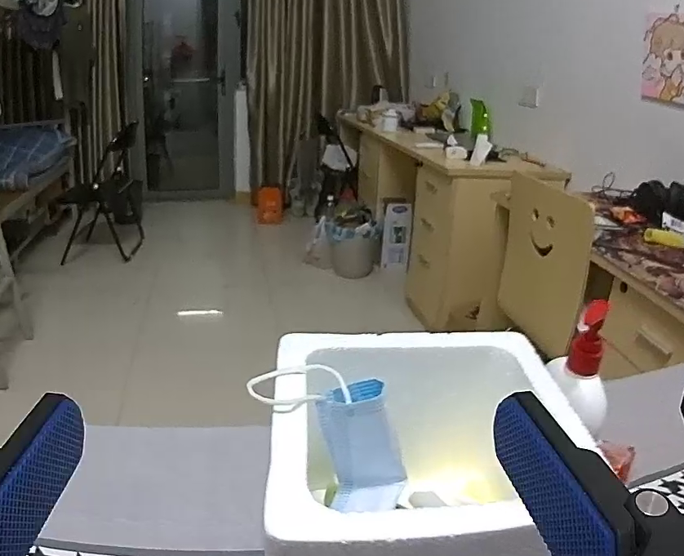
### Could you estimate how far pixel [284, 103] is from the camera? No need to be exact. Say it as you would aloud.
three hundred forty-seven centimetres

### Less than 10 centimetres from the camera: is that where pixel [372, 503] is?
no

### which of pixel [105, 73] and pixel [26, 15] does the camera see from farther away
pixel [105, 73]

### Is pixel [28, 170] nearer the camera than pixel [171, 395], or is it the reverse?
pixel [171, 395]

### Tell me how far it is between pixel [26, 15] and pixel [105, 73]. No need to be exact. Say it as you would aloud.
one hundred nine centimetres

### Quick one: depth of pixel [213, 84]? No need to be exact. Say it as you would aloud.
three hundred fifty centimetres

### Work out how far pixel [28, 170] is from pixel [372, 503]. No need to be exact. Say it as you would aloud.
two hundred ninety-two centimetres

